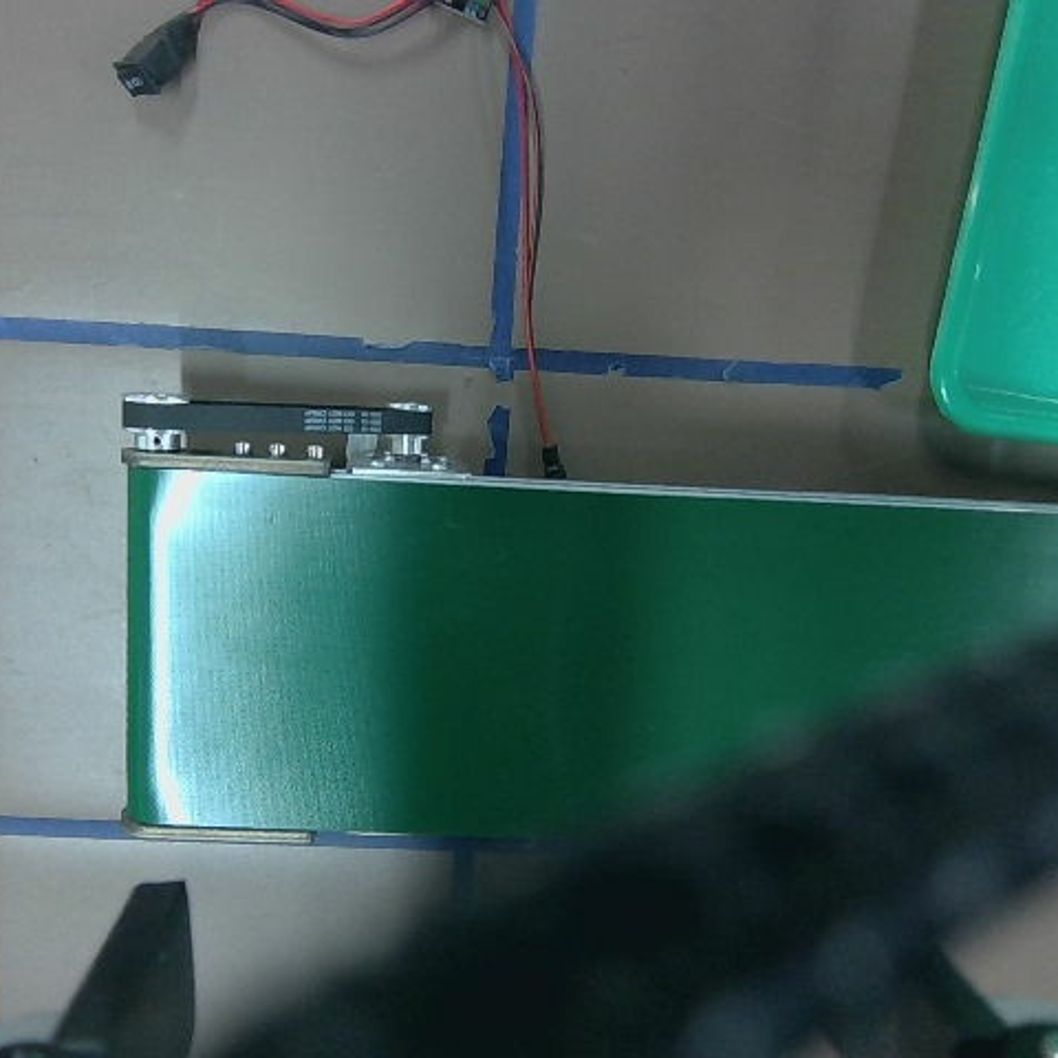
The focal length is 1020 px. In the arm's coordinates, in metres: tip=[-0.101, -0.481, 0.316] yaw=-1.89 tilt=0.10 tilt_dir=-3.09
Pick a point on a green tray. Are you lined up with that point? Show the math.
Green tray: pixel (1021, 358)
Where the gripper would land: (422, 555)
Offset right in the image ≈ 0.282 m
Offset up in the image ≈ 0.071 m
Image right, in the arm's axes = (cos(yaw), sin(yaw)) = (cos(-1.89), sin(-1.89)) = (-0.314, -0.949)
Image up, in the arm's axes = (-sin(yaw), cos(yaw)) = (0.949, -0.314)
Move = offset right * image right + offset up * image up = 0.282 * (-0.314, -0.949) + 0.071 * (0.949, -0.314) = (-0.021, -0.290) m
New position = tip + move = (-0.101, -0.481) + (-0.021, -0.290) = (-0.122, -0.771) m
Length of the move = sqrt((-0.021)^2 + (-0.290)^2) = 0.291 m
Lined up (within 0.02 m)? 0.291 >= 0.02, so no
